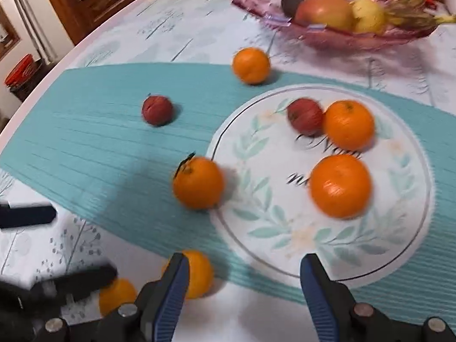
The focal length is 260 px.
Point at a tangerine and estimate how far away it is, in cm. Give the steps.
Location: (339, 183)
Edge pixels: (340, 154), (340, 218)
Size in the image = 218 − 154 = 64 px
Actual size ≈ 4.4 cm
Depth = focal length × actual size ÷ size in the image = 260 × 4.4 ÷ 64 = 17.9 cm
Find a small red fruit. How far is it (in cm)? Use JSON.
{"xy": [304, 113], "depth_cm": 20.5}
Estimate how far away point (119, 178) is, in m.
0.231
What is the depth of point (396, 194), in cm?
18.8
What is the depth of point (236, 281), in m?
0.175
